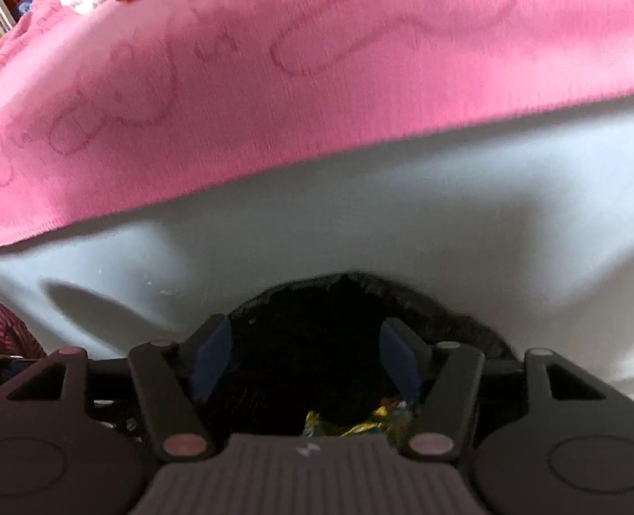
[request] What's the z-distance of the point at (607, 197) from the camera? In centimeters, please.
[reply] 23.4
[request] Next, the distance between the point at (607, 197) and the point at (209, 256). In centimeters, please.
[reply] 30.6
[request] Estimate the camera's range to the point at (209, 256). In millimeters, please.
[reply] 340
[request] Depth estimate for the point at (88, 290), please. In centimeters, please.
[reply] 43.2
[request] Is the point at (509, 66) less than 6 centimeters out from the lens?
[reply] no
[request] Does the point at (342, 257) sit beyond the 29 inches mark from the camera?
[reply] no
